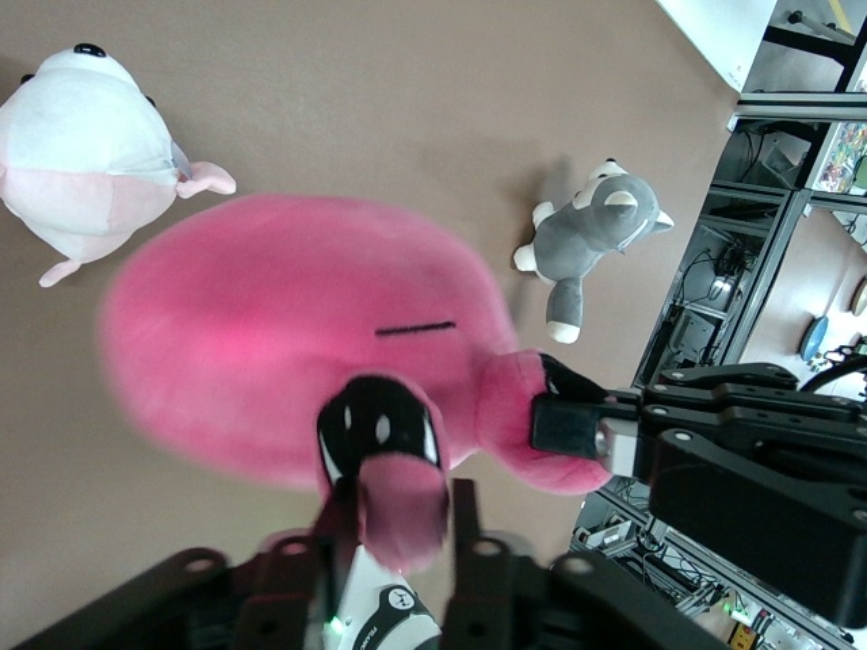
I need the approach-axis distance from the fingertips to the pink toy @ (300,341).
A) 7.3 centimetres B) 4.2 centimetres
B
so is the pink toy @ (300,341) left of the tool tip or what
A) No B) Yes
B
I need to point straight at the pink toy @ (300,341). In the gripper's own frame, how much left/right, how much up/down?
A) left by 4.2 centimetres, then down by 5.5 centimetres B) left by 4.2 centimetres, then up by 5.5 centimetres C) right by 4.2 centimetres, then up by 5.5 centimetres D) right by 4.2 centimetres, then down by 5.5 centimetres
B
